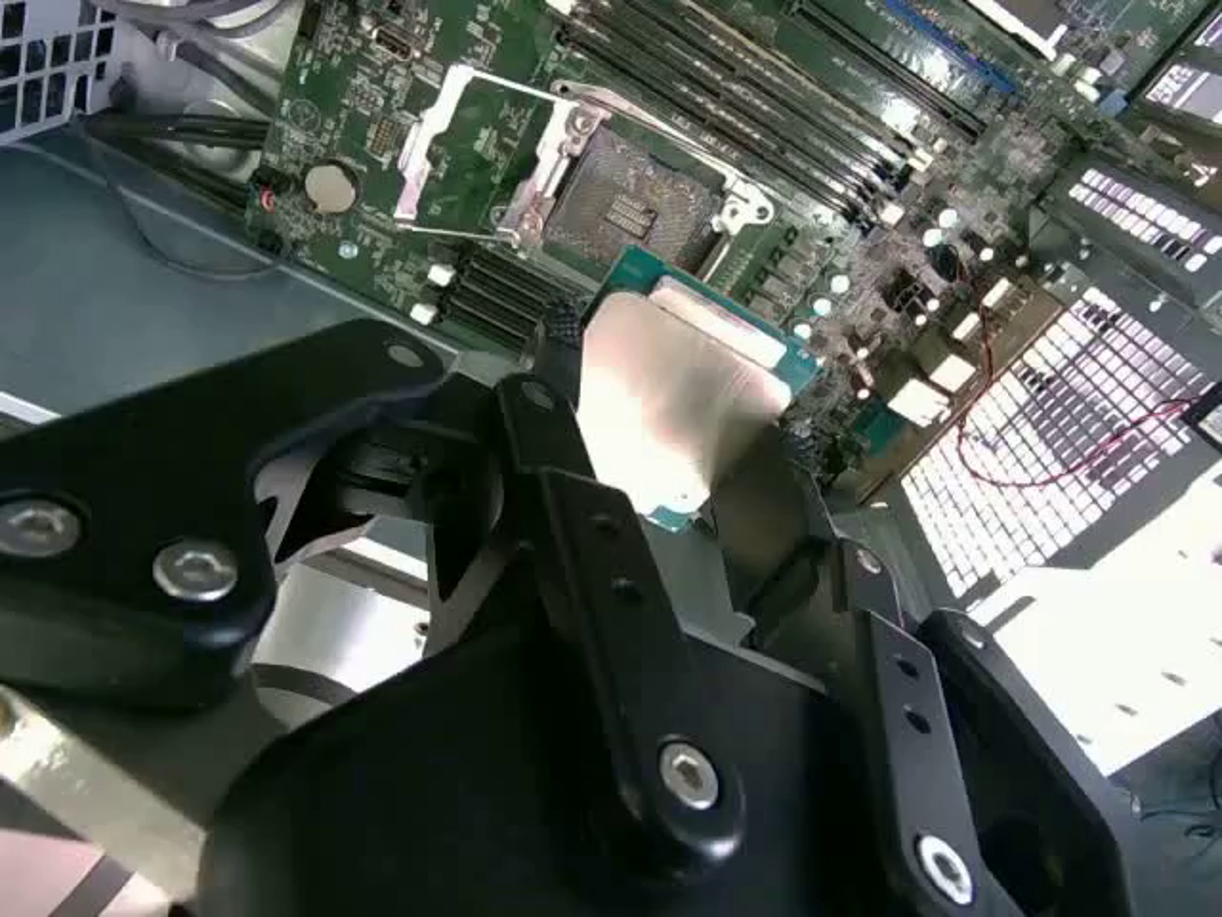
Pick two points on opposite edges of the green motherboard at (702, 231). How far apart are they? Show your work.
Real span ≈ 32.9 cm
Edge pixels: (252, 231), (1028, 231)
Apparent span = 1028 - 252 = 776 px
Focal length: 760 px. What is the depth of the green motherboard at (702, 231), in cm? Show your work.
Depth = focal length * real span / apparent span = 760 * 32.9 / 776 = 32.2 cm
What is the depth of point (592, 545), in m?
0.082
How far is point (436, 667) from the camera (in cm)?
7.0
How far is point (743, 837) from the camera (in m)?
0.066
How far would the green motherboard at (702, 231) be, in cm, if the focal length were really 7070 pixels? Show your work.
Depth = focal length * real span / apparent span = 7070 * 32.9 / 776 = 299.7 cm
